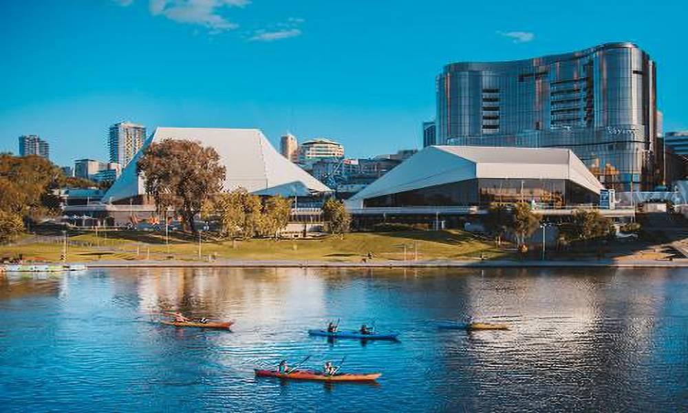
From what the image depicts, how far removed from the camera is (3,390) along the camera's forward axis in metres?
46.0

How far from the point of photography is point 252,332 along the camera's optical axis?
61.9 m

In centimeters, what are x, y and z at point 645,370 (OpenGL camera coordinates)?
(2061, -1123, -5059)

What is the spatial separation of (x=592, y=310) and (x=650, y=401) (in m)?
29.4

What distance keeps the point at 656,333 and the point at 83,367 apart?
151 feet

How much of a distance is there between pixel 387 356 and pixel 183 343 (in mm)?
16227

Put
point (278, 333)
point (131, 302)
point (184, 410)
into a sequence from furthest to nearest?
point (131, 302), point (278, 333), point (184, 410)

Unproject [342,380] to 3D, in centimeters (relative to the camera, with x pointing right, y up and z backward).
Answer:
(-11, -1133, -4800)

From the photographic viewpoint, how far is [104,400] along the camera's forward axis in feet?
145

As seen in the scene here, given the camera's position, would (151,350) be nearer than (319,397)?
No

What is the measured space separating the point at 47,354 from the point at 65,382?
7.67 meters

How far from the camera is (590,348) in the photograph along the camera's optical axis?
5631 centimetres

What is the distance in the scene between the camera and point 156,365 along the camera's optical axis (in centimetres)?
5169

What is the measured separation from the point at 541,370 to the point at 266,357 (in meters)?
19.4

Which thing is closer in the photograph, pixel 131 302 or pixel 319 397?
pixel 319 397

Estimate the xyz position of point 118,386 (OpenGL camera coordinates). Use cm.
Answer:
(-1429, -1141, -4688)

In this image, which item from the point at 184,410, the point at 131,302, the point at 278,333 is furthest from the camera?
the point at 131,302

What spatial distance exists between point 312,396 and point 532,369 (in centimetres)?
1562

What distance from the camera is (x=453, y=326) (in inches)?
2501

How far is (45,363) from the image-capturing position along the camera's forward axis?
52156 mm

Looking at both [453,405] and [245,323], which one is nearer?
[453,405]

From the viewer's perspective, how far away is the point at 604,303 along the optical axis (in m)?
77.1

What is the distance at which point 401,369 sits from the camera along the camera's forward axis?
5106 centimetres
